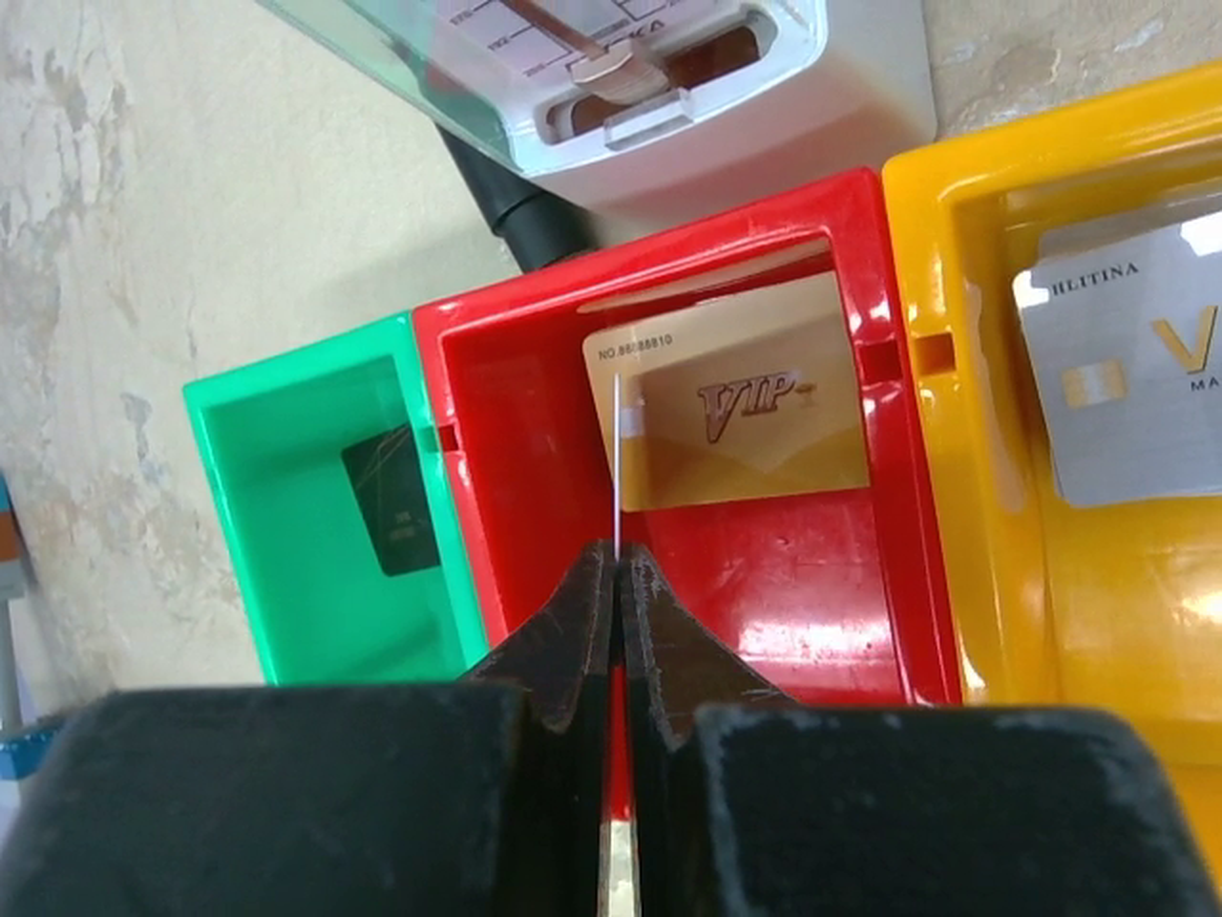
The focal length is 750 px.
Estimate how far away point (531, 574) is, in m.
0.208
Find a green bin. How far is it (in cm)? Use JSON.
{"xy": [316, 438], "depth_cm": 28.0}
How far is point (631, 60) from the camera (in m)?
0.143
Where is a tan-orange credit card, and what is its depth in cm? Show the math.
Location: (739, 409)
Endpoints: (706, 303), (747, 497)
Size in the image = sqrt((747 - 706)^2 + (497 - 303)^2) = 198 px
Real size: about 5.4 cm
Depth = focal length * real size / size in the image = 750 * 5.4 / 198 = 20.5 cm
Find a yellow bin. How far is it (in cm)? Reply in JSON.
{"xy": [1083, 606], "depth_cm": 19.4}
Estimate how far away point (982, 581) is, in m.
0.135
